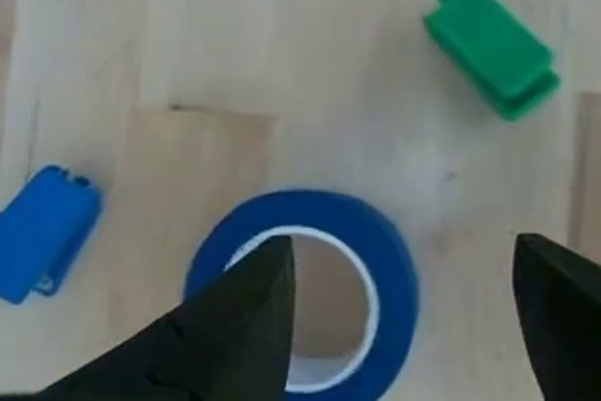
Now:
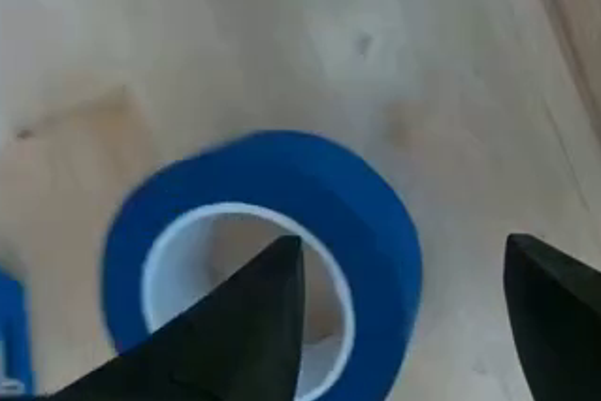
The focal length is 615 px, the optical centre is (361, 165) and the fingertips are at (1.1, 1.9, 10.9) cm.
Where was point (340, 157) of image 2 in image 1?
[401, 240]
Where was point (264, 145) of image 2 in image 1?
[359, 209]
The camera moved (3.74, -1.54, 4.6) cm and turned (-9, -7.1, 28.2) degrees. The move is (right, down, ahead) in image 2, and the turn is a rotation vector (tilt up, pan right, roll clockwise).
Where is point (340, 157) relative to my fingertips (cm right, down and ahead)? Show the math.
Same point in image 1: (401, 240)
Lens distortion: small
Without the rotation = (401, 240) rotated by (9, 7.1, -28.2) degrees = (483, 100)
Parallax in x = 483 - 340 = 143 px
Pixels from centre = 483 - 361 = 122 px
Depth = (focal length × move right - pixels from centre × move ahead) / parallax = (615 × 3.74 - 122 × 4.6) / 143 = (2300.1 - 561.2) / 143 = 1738.9 / 143 = 12.2 cm
Right of the camera = (x - centre x) × depth / focal length = (340 - 361) × 12.2 / 615 = -0.4 cm
Down from the camera = (y - centre y) × depth / focal length = (157 - 165) × 12.2 / 615 = -0.2 cm
Offset = (right, down, depth) - fingertips = (-0.4, -0.2, 12.2) - (1.1, 1.9, 10.9) = (-1.5, -2.1, 1.3) cm
If I closed now, would that point be between the fingertips? no
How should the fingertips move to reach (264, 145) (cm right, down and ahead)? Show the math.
Same point in image 1: (359, 209)
Lens distortion: small
Without the rotation = (359, 209) rotated by (9, 7.1, -28.2) degrees = (431, 93)
Parallax in x = 431 - 264 = 167 px
Pixels from centre = 431 - 361 = 70 px
Depth = (focal length × move right - pixels from centre × move ahead) / parallax = (615 × 3.74 - 70 × 4.6) / 167 = (2300.1 - 322) / 167 = 1978.1 / 167 = 11.8 cm
Right of the camera = (x - centre x) × depth / focal length = (264 - 361) × 11.8 / 615 = -1.9 cm
Down from the camera = (y - centre y) × depth / focal length = (145 - 165) × 11.8 / 615 = -0.4 cm
Offset = (right, down, depth) - fingertips = (-1.9, -0.4, 11.8) - (1.1, 1.9, 10.9) = (-3.0, -2.3, 0.9) cm
If I closed now, would that point be between the fingertips? no
